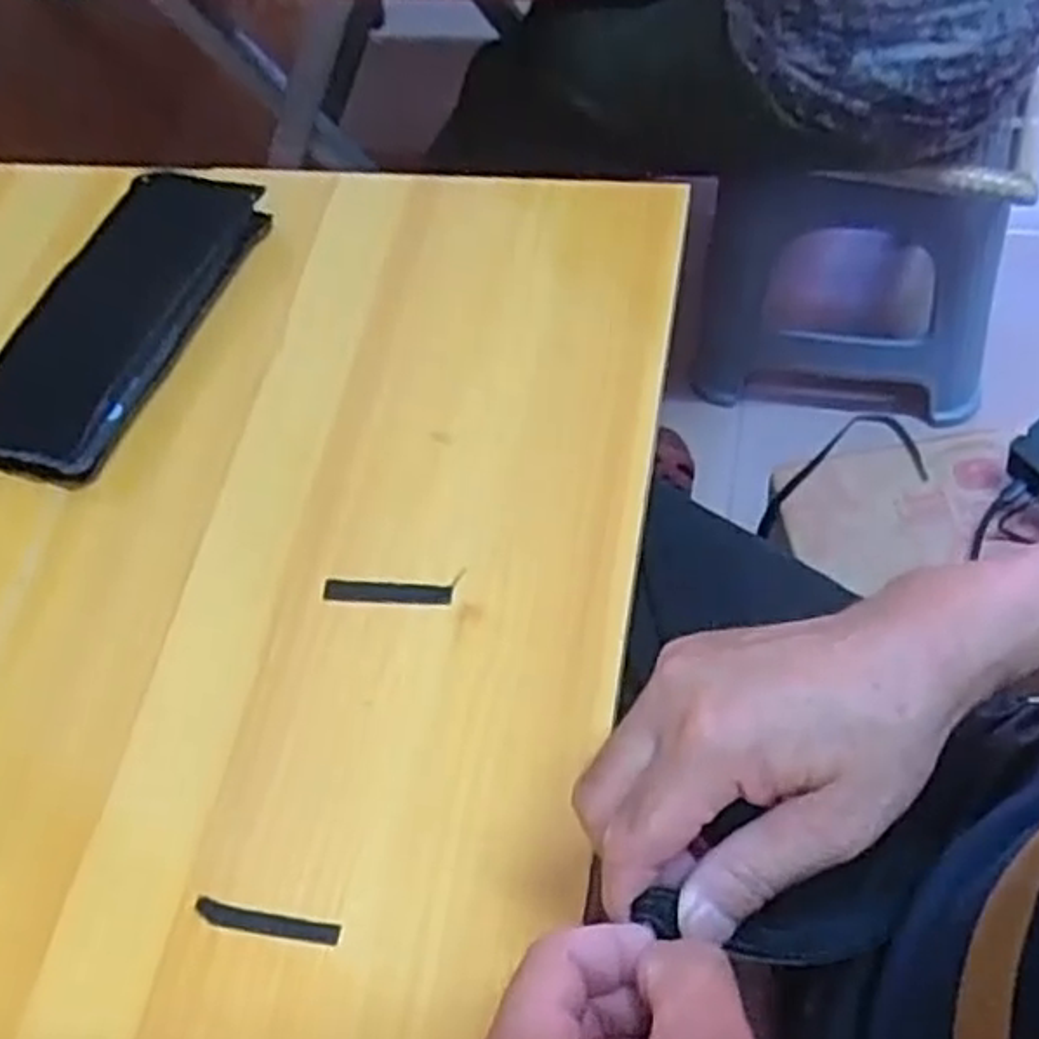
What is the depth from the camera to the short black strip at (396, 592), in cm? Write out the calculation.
Opposite edges: (322, 590), (453, 595)
Physical span across the line of sight ≈ 6.1 cm
Span in pixels = √((453 − 322)² + (595 − 590)²) = 131 px
Focal length ≈ 1060 px
Depth = focal length × physical span / span in pixels = 1060 × 6.1 / 131 = 49.4 cm
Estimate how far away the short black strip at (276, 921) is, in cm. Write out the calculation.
Opposite edges: (194, 908), (339, 939)
Physical span across the line of sight ≈ 5.9 cm
Span in pixels = √((339 − 194)² + (939 − 908)²) = 148 px
Depth = focal length × physical span / span in pixels = 1060 × 5.9 / 148 = 42.3 cm
